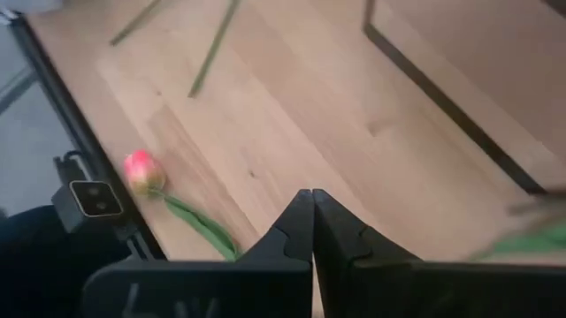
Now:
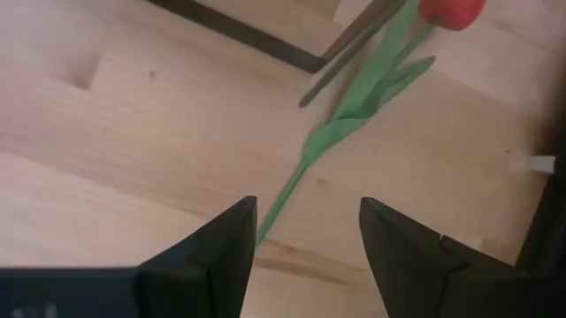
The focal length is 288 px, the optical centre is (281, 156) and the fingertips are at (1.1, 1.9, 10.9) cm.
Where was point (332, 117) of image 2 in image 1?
[535, 233]
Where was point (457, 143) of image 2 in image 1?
out of view
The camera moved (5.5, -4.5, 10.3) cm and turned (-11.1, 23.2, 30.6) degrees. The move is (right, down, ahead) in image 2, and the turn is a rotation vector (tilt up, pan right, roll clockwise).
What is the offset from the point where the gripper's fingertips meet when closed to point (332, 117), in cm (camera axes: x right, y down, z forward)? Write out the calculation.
Same point in image 1: (535, 233)
Lens distortion: small
Without the rotation = (535, 233) rotated by (11.1, -23.2, -30.6) degrees = (370, 84)
Shift in x = 370 - 332 = 38 px
Pixels from centre = 370 - 281 = 89 px
Depth = (focal length * move right - pixels from centre * move ahead) / shift = (288 * 5.5 - 89 * 10.3) / 38 = (1584 - 916.7) / 38 = 667.3 / 38 = 17.6 cm
Right of the camera = (x - centre x) * depth / focal length = (332 - 281) * 17.6 / 288 = 3.1 cm
Down from the camera = (y - centre y) * depth / focal length = (117 - 156) * 17.6 / 288 = -2.4 cm
From the fingertips = (right, down, depth) - fingertips = (3.1, -2.4, 17.6) - (1.1, 1.9, 10.9) = (2.0, -4.3, 6.7) cm
Would the fingertips close on that exact spot? no
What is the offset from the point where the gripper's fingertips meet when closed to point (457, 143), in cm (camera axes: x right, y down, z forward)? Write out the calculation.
Same point in image 1: out of view, so can't triangulate
Depth: about 19.0 cm
Right of the camera = (x - centre x) * depth / focal length = (457 - 281) * 19.0 / 288 = 11.6 cm
Down from the camera = (y - centre y) * depth / focal length = (143 - 156) * 19.0 / 288 = -0.9 cm
From the fingertips = (right, down, depth) - fingertips = (11.6, -0.9, 19.0) - (1.1, 1.9, 10.9) = (10.5, -2.8, 8.1) cm
Would the fingertips close on that exact spot? no
